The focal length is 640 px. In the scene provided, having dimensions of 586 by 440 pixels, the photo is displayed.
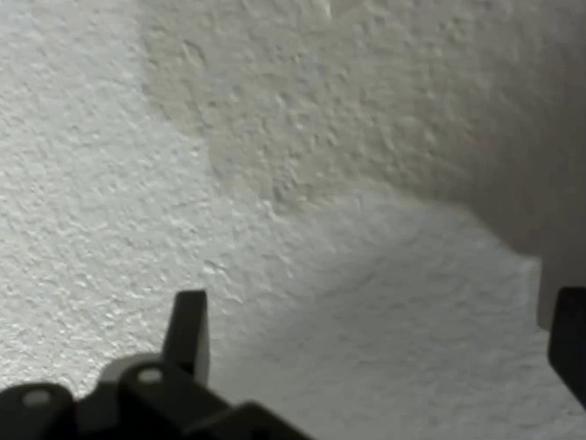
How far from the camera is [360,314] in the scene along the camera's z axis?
20.5 centimetres

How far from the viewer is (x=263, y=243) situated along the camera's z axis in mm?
219

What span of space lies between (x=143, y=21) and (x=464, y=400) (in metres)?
0.166

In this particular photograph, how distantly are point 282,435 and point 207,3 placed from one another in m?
0.164

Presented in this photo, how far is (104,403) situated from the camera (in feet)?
0.366

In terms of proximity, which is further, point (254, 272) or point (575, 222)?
point (254, 272)

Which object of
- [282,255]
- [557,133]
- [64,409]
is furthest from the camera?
[282,255]

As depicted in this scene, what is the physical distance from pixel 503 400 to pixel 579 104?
0.279ft

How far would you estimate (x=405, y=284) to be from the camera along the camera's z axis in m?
0.198

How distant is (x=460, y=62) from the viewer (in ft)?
0.599

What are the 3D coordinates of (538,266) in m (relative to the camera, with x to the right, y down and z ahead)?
(0.067, 0.013, 0.179)

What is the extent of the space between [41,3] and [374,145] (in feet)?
0.472

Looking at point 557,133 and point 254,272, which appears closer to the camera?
point 557,133

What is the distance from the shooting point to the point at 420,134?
0.626ft

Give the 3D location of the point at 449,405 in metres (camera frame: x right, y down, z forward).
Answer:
(0.047, 0.057, 0.195)

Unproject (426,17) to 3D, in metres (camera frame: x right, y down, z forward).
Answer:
(0.037, -0.057, 0.185)

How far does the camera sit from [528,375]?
0.603ft

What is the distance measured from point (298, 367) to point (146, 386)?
4.49 inches

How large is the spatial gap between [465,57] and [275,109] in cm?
6.1

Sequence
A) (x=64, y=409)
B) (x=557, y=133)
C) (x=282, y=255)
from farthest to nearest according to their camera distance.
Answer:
(x=282, y=255), (x=557, y=133), (x=64, y=409)

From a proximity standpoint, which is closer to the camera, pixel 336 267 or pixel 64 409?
pixel 64 409

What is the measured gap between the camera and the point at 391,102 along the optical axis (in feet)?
0.634

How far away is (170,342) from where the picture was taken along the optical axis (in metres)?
0.126
